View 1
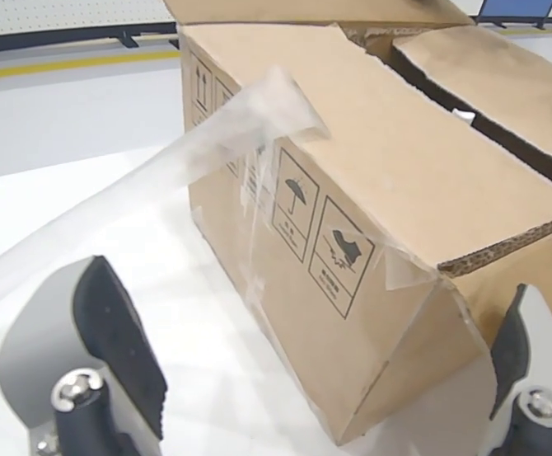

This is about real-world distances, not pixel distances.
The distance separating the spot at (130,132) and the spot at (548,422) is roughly 1.83 metres.
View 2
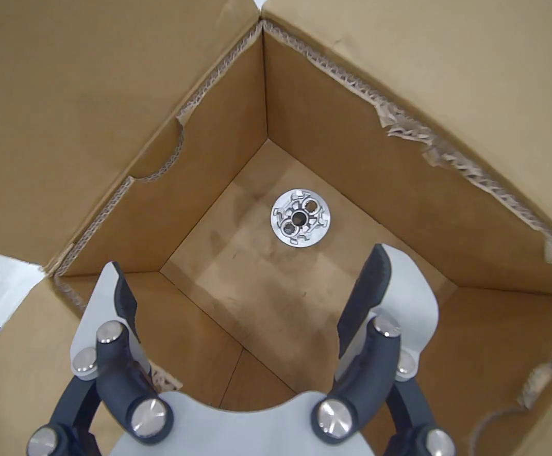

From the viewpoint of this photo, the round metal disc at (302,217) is 0.32 metres away.
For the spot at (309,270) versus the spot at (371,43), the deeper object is the spot at (309,270).
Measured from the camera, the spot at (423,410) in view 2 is 0.08 metres away.
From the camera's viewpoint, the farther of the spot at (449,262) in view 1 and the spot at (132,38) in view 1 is the spot at (132,38) in view 1.
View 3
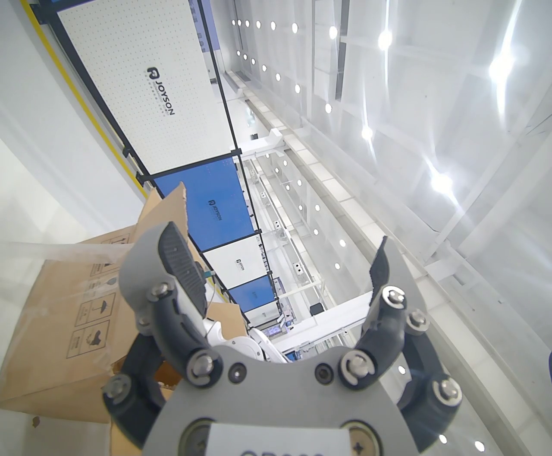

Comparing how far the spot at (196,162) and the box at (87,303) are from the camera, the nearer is the box at (87,303).
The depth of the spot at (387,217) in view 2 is 0.30 metres.
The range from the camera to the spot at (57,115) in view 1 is 1.74 metres.
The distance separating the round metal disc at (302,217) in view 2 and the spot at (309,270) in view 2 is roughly 0.07 metres.
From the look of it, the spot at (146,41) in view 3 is 1.57 metres from the camera.
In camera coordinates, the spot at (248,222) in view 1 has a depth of 0.25 metres.
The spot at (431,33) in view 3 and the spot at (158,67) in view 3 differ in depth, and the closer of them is the spot at (158,67) in view 3.
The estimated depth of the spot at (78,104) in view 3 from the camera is 1.54 metres.
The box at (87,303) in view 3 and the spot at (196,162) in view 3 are 2.47 metres apart.
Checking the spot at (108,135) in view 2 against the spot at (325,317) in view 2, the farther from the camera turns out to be the spot at (325,317) in view 2.
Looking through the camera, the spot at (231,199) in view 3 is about 2.99 metres away.
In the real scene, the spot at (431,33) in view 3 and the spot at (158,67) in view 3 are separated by 4.08 metres, point to point.
